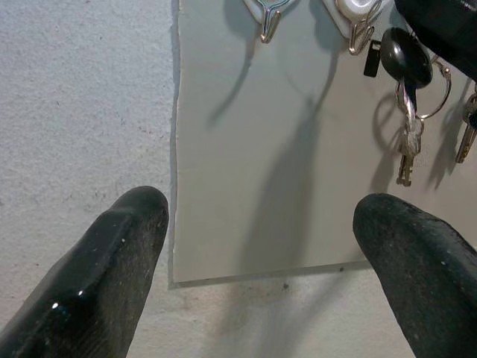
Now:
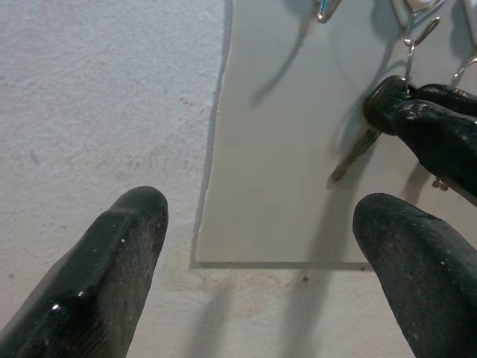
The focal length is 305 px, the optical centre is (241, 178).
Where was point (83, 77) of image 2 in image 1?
[39, 118]
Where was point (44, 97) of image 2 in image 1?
[2, 141]
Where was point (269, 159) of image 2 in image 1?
[233, 175]
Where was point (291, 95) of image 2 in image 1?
[246, 112]
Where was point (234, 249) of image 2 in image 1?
[211, 266]
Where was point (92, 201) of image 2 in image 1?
[63, 235]
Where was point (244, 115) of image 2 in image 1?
[203, 137]
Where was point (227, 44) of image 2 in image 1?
[178, 71]
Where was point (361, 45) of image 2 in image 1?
[307, 59]
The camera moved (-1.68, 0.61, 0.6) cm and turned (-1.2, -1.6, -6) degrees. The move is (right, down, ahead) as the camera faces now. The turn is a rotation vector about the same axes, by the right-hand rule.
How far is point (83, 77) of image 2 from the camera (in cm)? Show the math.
Match in image 1: (39, 118)
Lens distortion: small
Without the rotation = (39, 118) rotated by (1.2, 1.6, 6) degrees = (58, 92)
Shift in x = 58 - 83 = -25 px
Pixels from centre = 58 - 241 = -183 px
Depth = (focal length · move right - pixels from centre · move ahead) / shift = (305 · (-1.68) - (-183) · 0.6) / (-25) = (-512.4 - (-109.8)) / (-25) = -402.6 / (-25) = 16.1 cm
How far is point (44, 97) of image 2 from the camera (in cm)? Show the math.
Match in image 1: (2, 141)
Lens distortion: small
Without the rotation = (2, 141) rotated by (1.2, 1.6, 6) degrees = (20, 111)
Shift in x = 20 - 44 = -24 px
Pixels from centre = 20 - 241 = -221 px
Depth = (focal length · move right - pixels from centre · move ahead) / shift = (305 · (-1.68) - (-221) · 0.6) / (-24) = (-512.4 - (-132.6)) / (-24) = -379.8 / (-24) = 15.8 cm
